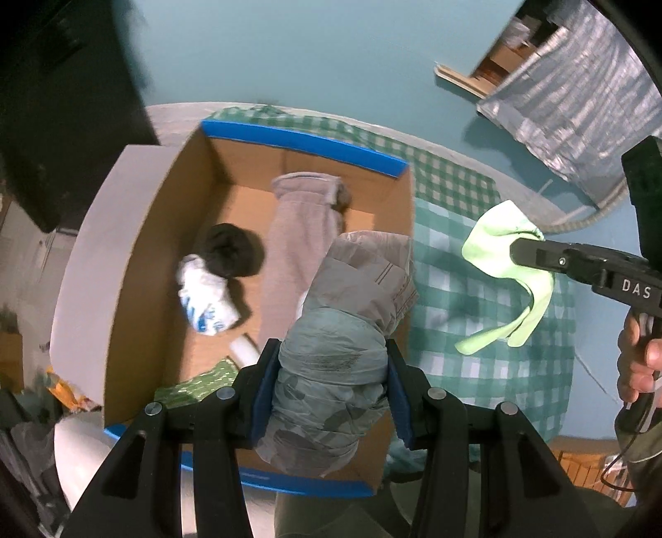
1. What's the camera's distance to the tablecloth at pixel (488,298) in cm?
33.9 cm
2. What's the camera's distance to point (121,207) in cm?
26.5 cm
3. What's the camera's distance to point (273,486) in cm?
13.3 cm
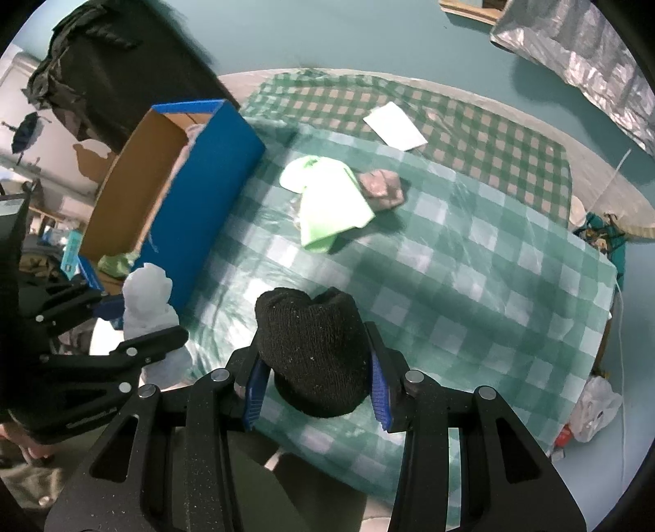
4. What's the camera's distance to the white paper at pixel (395,126) in cm?
63.4 cm
5. What's the camera's distance to the black knit hat at pixel (312,347) in cm?
8.8 cm
6. What's the camera's distance to point (491,296) in cm?
22.0 cm
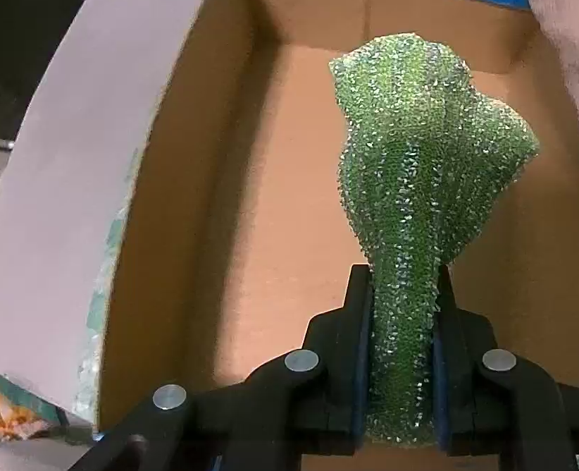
7. What's the camera's distance to the cardboard box at pixel (257,185) in cm?
31.5 cm
8. What's the camera's distance to point (415,92) in cm?
10.7 cm
9. What's the camera's distance to point (559,352) in cm?
18.7 cm
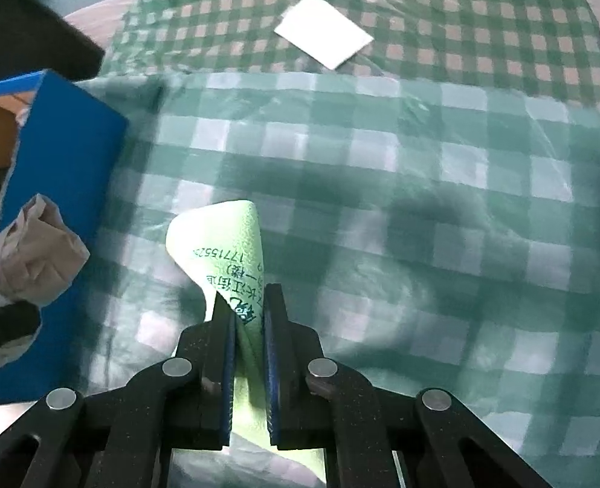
10. What's the camera's distance to the light green cloth at pixel (222,248) in cm?
12.0 cm
11. What's the camera's distance to point (535,118) in cm?
22.6 cm
12. What's the camera's distance to point (19,184) in cm?
23.0 cm
